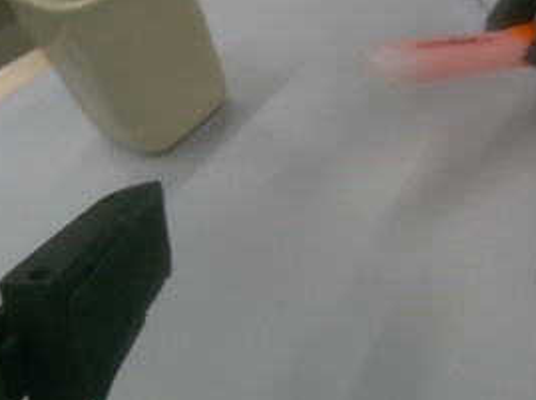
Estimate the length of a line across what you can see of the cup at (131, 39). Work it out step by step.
True size ≈ 8.9 cm
Endpoints: (65, 79), (196, 2)
Size in pixels = √((196 - 65)² + (79 - 2)²) = 152 px
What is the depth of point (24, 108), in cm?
35.0
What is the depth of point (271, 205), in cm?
24.6
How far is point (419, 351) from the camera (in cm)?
18.2
